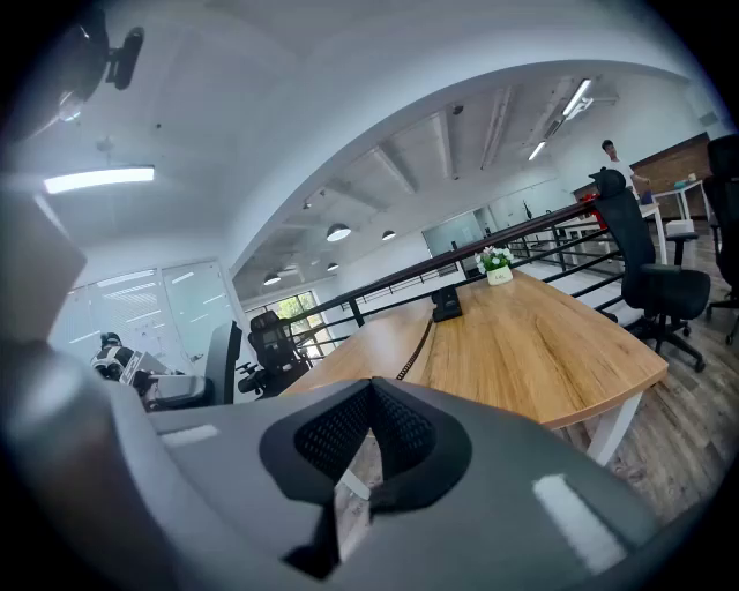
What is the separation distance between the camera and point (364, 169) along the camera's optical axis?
3.567 metres

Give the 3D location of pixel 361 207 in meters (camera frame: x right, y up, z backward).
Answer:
(-0.304, 2.619, -4.995)

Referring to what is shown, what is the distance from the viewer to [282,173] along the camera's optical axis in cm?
163.5

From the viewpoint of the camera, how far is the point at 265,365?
5.681 feet

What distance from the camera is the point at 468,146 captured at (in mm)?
3213

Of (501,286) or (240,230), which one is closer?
(501,286)

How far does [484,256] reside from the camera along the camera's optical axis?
788 mm

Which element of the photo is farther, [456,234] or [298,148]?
[456,234]

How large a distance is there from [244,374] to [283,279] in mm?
4053

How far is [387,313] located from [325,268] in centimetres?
576.7

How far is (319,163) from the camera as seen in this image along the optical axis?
137.7cm

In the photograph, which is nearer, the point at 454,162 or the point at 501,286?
the point at 501,286

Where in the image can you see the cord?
[423,341]

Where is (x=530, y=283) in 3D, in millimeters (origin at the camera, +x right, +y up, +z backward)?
(693, 43, -609)

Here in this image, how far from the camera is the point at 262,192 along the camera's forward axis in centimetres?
185.0

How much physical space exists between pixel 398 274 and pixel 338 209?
4211 mm

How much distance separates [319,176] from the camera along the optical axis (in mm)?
1487

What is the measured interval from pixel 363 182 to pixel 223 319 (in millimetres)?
4294
